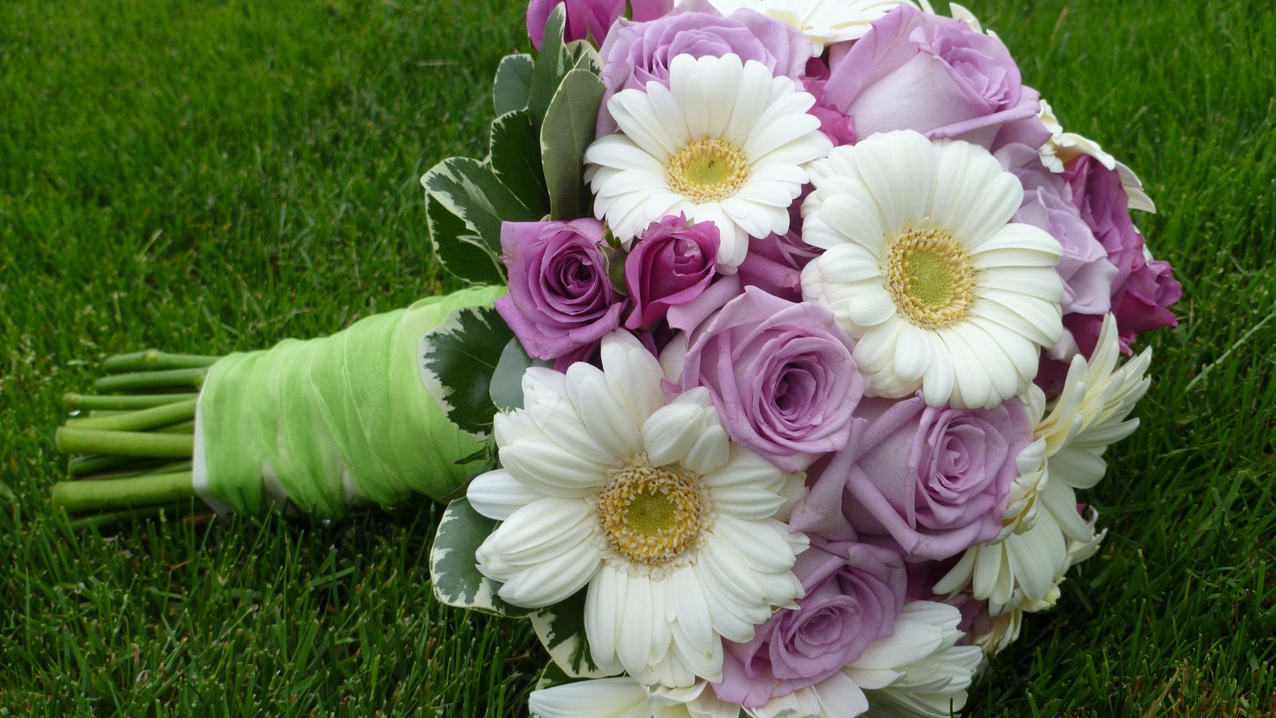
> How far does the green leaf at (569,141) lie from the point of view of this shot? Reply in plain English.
It's about 428 mm away.
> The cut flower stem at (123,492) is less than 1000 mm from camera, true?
yes
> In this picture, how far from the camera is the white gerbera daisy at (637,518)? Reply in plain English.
It's roughly 415 mm from the lens.
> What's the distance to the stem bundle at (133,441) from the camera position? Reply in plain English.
The depth is 565 mm.
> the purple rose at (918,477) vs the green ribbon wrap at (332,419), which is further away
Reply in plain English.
I think the green ribbon wrap.
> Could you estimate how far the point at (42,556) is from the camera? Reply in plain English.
Roughly 539 mm from the viewpoint.
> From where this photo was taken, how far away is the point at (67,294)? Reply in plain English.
655 mm, roughly.
